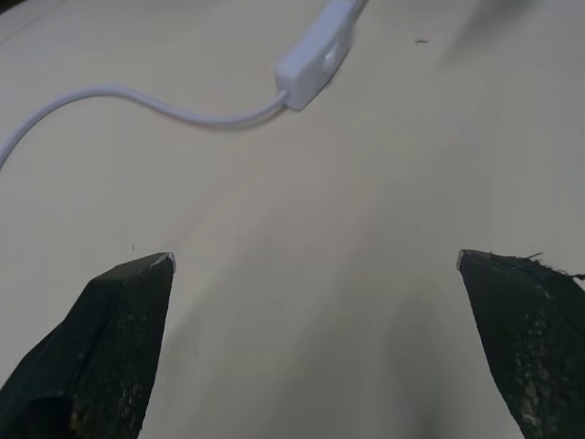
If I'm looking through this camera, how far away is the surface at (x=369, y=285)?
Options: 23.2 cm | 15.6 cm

15.6 cm

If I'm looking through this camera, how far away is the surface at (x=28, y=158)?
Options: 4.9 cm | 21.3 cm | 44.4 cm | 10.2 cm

21.3 cm

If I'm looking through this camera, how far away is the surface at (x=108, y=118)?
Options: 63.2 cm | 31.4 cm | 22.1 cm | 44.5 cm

22.1 cm

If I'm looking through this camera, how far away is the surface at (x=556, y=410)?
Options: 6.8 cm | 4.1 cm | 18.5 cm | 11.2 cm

6.8 cm

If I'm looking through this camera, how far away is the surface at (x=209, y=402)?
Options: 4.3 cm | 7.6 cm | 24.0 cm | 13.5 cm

13.5 cm

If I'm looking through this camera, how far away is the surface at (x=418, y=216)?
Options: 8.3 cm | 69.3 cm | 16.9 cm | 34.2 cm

16.9 cm

